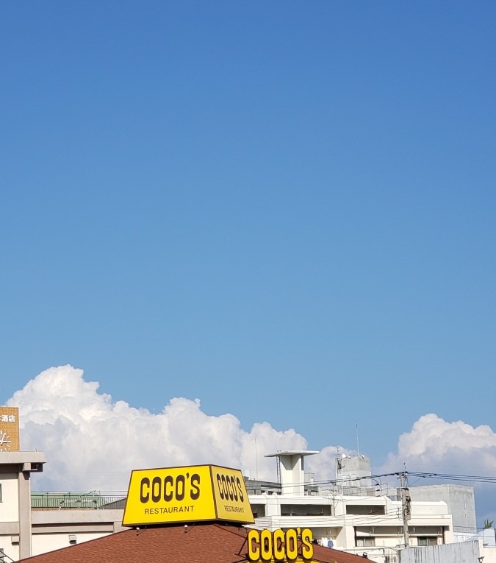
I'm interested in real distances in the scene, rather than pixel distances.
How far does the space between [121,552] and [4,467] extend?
93.2ft

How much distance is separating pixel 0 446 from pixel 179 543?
105ft

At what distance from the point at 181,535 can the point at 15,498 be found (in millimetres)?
28411

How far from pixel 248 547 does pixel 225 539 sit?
10.5ft

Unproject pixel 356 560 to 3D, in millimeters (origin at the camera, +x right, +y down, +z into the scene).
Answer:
(6219, 16035, 56875)

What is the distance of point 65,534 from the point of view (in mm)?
79875

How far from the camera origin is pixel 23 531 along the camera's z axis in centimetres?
7650

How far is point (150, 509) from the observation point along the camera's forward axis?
5506 centimetres

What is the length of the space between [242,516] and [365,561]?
25.5 feet

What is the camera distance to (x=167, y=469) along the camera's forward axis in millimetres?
55594

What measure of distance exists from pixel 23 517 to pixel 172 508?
26676 mm

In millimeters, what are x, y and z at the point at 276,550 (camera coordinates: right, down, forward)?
(1422, 13350, 49031)

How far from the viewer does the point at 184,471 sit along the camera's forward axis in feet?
181

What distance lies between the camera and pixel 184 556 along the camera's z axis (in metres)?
49.9

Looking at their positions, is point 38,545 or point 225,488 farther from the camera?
point 38,545

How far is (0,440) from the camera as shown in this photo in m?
79.9

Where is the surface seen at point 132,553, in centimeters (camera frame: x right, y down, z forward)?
(-606, 1424, 5188)

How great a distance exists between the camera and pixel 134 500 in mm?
55656

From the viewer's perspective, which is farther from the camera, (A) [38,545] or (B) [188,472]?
(A) [38,545]

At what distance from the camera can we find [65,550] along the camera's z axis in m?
55.2
